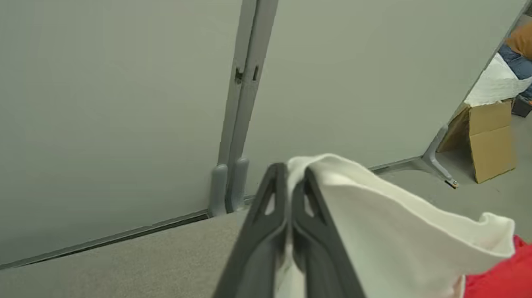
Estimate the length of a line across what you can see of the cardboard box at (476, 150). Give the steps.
True span ~ 29.3 cm
Opposite edges: (472, 106), (479, 183)
Span in the image = sqrt((479 - 472)**2 + (183 - 106)**2) = 77 px
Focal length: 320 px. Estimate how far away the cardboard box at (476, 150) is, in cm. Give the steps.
Depth = focal length * true span / span in the image = 320 * 29.3 / 77 = 121.8 cm
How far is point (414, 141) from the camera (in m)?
1.046
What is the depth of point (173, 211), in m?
0.699
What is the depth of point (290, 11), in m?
0.526
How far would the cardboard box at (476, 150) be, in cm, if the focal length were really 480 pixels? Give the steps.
Depth = focal length * true span / span in the image = 480 * 29.3 / 77 = 182.6 cm
